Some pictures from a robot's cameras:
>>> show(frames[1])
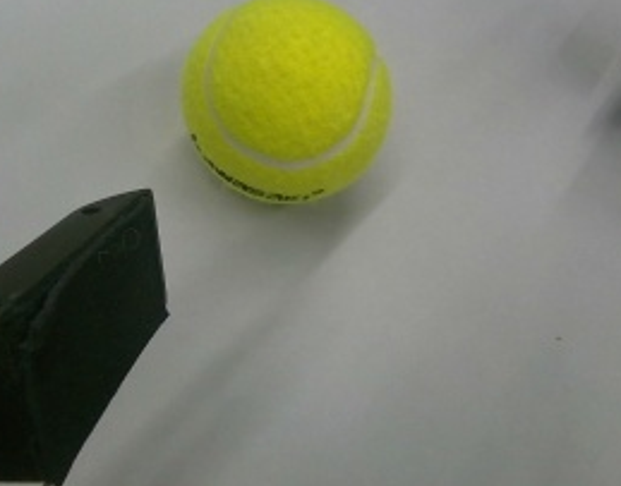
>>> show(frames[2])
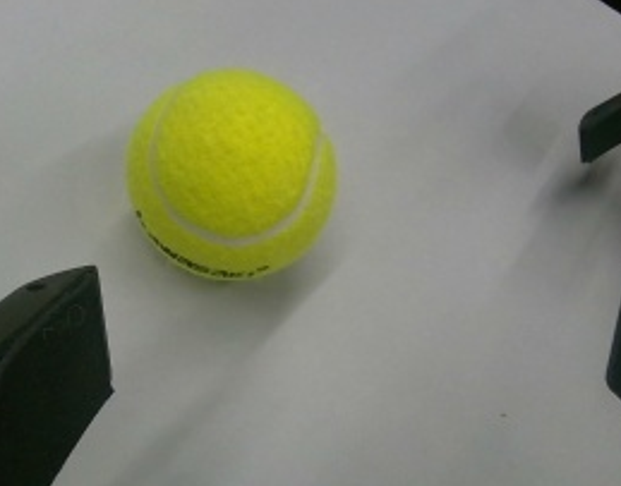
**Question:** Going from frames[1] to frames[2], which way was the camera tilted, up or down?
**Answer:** Up

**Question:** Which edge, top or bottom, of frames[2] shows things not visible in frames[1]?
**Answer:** Top

